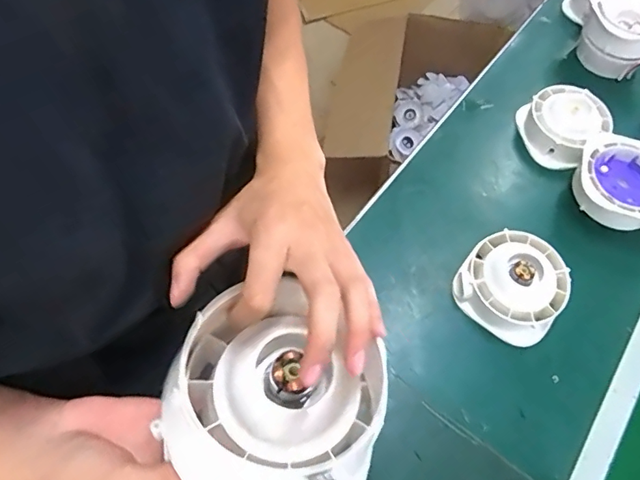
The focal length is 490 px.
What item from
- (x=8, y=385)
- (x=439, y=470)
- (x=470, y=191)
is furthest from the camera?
(x=470, y=191)

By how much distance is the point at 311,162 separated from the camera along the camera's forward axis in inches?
14.48

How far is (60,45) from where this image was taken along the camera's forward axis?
0.21 m

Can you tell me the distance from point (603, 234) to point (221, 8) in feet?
2.23

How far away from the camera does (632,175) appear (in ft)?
2.25

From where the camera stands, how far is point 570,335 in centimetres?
64.1

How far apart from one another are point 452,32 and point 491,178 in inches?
38.52

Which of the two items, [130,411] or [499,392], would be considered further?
[499,392]

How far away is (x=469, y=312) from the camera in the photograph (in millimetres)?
646

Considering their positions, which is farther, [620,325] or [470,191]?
[470,191]

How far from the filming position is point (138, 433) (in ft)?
1.08

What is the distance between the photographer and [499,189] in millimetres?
747

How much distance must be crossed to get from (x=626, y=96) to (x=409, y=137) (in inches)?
28.73

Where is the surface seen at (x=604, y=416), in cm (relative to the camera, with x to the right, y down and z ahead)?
(35.1, 21.6, 58.0)

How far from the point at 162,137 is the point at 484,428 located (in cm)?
50.8

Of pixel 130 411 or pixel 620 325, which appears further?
pixel 620 325

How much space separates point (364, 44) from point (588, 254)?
131.0 cm

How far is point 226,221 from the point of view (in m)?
0.33

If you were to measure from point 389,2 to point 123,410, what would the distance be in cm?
238.2

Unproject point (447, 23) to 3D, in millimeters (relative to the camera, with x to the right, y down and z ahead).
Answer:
(408, -692, 1471)

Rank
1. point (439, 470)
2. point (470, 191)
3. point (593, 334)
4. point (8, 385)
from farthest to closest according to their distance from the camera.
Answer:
1. point (470, 191)
2. point (593, 334)
3. point (439, 470)
4. point (8, 385)

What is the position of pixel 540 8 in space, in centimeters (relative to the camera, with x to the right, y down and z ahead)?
(46.4, -48.9, 95.3)

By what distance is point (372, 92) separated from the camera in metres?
1.71
